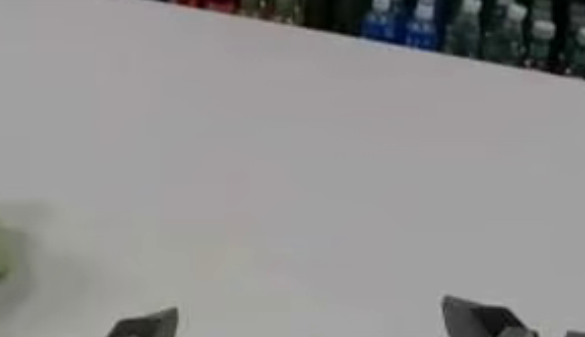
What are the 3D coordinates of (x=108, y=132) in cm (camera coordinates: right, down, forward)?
(-11.5, -2.2, 42.2)

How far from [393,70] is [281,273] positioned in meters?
0.234

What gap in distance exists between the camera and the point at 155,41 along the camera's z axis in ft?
1.719

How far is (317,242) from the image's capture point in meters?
0.358

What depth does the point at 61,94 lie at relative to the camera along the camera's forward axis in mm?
454

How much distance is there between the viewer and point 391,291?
0.335m

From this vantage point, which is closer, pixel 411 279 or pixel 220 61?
pixel 411 279

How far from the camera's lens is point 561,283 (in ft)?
1.144

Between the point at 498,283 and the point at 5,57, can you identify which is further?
the point at 5,57

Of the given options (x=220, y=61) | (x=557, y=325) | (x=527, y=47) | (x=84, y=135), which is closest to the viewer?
(x=557, y=325)

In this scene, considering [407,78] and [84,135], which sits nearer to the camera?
[84,135]

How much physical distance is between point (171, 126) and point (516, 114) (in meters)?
0.242

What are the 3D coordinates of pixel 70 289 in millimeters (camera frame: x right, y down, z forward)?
(-105, 57, 317)

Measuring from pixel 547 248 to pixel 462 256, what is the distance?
2.01 inches

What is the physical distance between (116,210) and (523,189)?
24.0 centimetres

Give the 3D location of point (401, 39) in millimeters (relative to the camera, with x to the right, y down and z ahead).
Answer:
(209, -247, 1294)

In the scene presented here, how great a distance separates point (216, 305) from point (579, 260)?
0.198 metres

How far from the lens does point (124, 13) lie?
1.835ft

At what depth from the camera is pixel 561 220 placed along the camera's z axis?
390mm

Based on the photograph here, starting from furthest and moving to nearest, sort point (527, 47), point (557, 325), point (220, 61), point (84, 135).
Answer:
1. point (527, 47)
2. point (220, 61)
3. point (84, 135)
4. point (557, 325)

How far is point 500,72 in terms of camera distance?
1.727ft

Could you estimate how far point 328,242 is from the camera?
0.359 m
